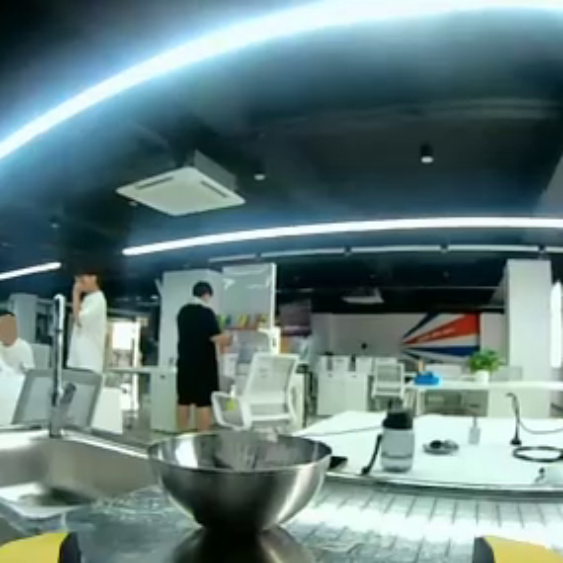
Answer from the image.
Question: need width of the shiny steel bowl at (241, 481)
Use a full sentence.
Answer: The breadth of the shiny steel bowl at (241, 481) is about 15.5 cm.

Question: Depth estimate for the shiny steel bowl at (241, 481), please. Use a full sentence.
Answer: Relative to the camera, the shiny steel bowl at (241, 481) sits at a depth of 35.1 cm.

